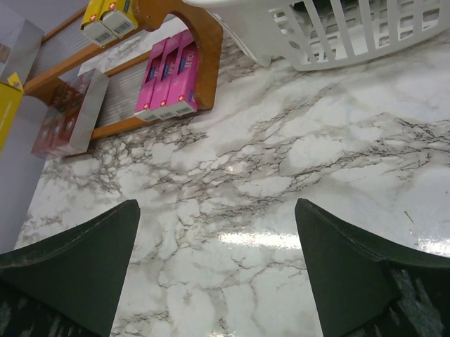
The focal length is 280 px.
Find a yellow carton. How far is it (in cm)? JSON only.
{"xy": [117, 17], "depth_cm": 33.2}
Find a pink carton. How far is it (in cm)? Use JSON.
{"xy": [181, 103], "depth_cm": 41.7}
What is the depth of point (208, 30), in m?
0.465
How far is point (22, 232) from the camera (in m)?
0.671
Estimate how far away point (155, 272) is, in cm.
40.2
